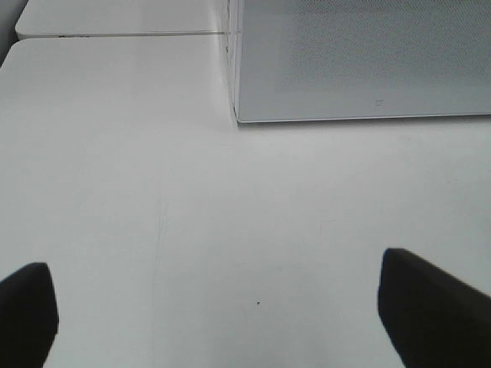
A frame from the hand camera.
* **axial distance tip to the microwave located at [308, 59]:** 15.1 in
* **gripper-frame in-plane gripper move to the microwave:** 4.1 in to the right, then 1.5 in up
